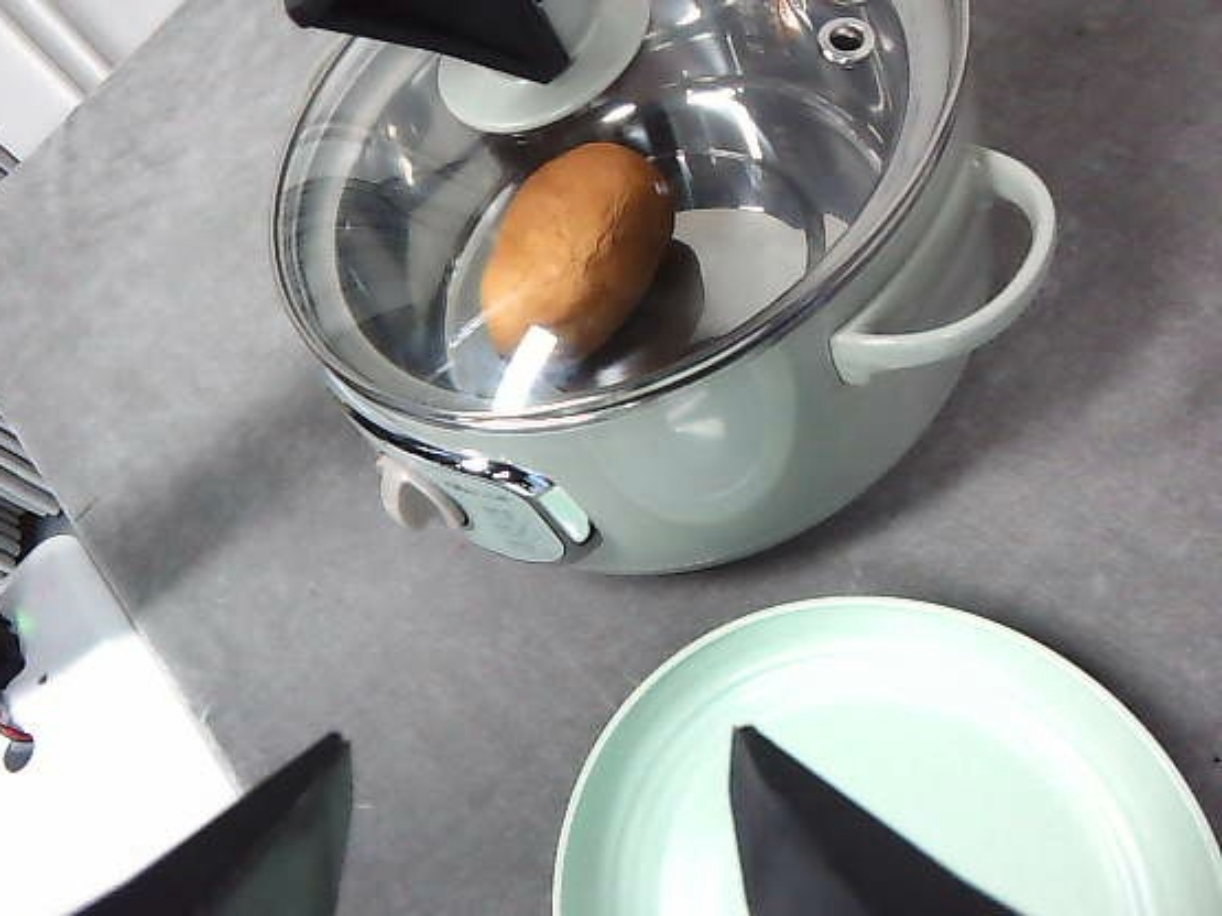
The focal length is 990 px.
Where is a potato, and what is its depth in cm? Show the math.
Location: (588, 221)
Edges: (542, 327), (623, 149)
Apparent size = √((623 − 542)² + (327 − 149)²) = 196 px
Physical size ≈ 7.3 cm
Depth = focal length × physical size / apparent size = 990 × 7.3 / 196 = 36.9 cm
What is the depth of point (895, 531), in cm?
37.6
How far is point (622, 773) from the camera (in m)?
0.358
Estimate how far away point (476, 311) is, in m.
0.429
